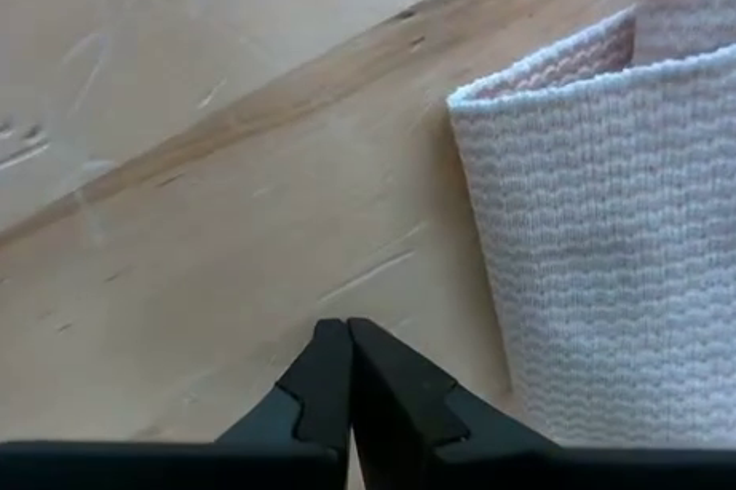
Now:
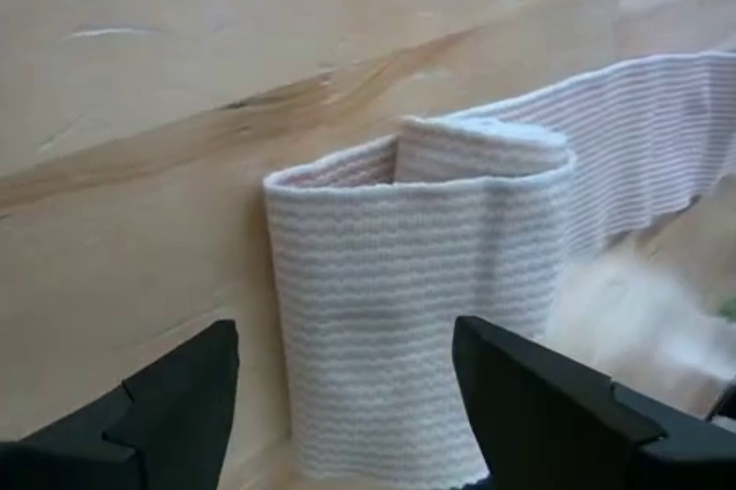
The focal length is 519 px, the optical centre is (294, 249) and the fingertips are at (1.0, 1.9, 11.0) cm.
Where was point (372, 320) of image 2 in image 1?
[605, 255]
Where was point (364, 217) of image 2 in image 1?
[582, 123]
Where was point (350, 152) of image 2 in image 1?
[563, 44]
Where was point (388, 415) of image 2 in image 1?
[638, 375]
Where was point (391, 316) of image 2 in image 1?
[633, 249]
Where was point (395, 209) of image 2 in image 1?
[627, 105]
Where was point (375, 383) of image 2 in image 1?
[617, 335]
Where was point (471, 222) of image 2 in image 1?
out of view
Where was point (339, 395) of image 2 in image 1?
[566, 348]
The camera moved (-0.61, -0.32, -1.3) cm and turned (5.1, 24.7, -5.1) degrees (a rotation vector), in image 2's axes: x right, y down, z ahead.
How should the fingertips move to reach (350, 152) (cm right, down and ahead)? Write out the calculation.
Same point in image 1: (563, 44)
Lens distortion: small
Without the rotation = (563, 44) rotated by (-5.1, -24.7, 5.1) degrees = (327, 128)
Disparity in y = 128 - 152 = -24 px
Pixels from centre = 128 - 249 = -121 px
Depth = (focal length * move down - pixels from centre * move ahead) / disparity = (519 * (-0.32) - (-121) * (-1.3)) / (-24) = (-166.08 - 157.3) / (-24) = -323.38 / (-24) = 13.5 cm
Right of the camera = (x - centre x) * depth / focal length = (350 - 294) * 13.5 / 519 = 1.5 cm
Down from the camera = (y - centre y) * depth / focal length = (152 - 249) * 13.5 / 519 = -2.5 cm
From the fingertips = (right, down, depth) - fingertips = (1.5, -2.5, 13.5) - (1.0, 1.9, 11.0) = (0.5, -4.4, 2.5) cm
Would the fingertips close on that exact spot? no
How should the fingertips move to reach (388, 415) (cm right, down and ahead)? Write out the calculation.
Same point in image 1: (638, 375)
Lens distortion: small, but the shift is too small to rely on once the turn is undone
Depth by eye ~ 13.4 cm
Right of the camera = (x - centre x) * depth / focal length = (388 - 294) * 13.4 / 519 = 2.4 cm
Down from the camera = (y - centre y) * depth / focal length = (415 - 249) * 13.4 / 519 = 4.3 cm
From the fingertips = (right, down, depth) - fingertips = (2.4, 4.3, 13.4) - (1.0, 1.9, 11.0) = (1.4, 2.4, 2.4) cm
Would the fingertips close on that exact spot? no
